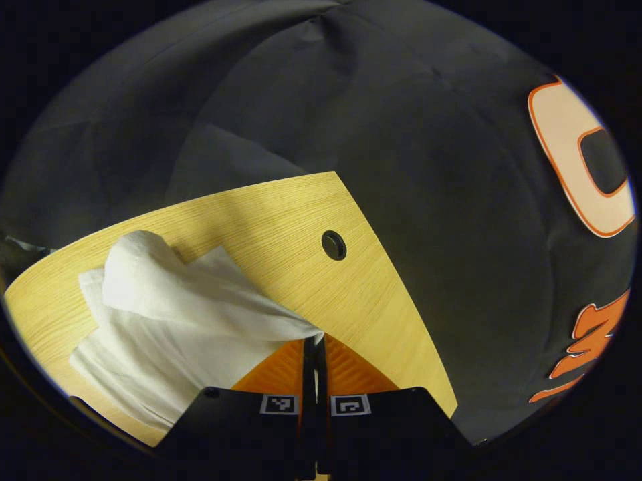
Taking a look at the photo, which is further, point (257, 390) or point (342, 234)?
point (342, 234)

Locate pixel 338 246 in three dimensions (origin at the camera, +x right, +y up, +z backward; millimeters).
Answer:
(29, -11, -357)

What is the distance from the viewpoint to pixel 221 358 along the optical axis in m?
0.147

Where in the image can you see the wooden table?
(262, 220)

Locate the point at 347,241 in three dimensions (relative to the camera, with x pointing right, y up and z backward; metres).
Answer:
(0.047, -0.002, -0.376)

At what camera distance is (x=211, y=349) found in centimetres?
14.7

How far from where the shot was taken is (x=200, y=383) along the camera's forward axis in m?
0.126

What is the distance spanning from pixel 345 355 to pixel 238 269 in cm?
17.5

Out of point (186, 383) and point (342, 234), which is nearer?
point (186, 383)

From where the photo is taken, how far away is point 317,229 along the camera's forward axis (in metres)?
0.345

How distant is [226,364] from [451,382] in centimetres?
61.2

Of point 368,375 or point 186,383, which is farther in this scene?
point 186,383

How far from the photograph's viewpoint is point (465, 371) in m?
0.350

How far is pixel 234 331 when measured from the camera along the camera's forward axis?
15.9 cm

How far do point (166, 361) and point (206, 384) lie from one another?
0.043m

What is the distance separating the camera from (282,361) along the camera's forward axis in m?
0.096

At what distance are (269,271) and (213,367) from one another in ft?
0.502

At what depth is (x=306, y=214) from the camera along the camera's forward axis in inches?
13.52

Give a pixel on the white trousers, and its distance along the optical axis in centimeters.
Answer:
(169,327), 13.9 centimeters
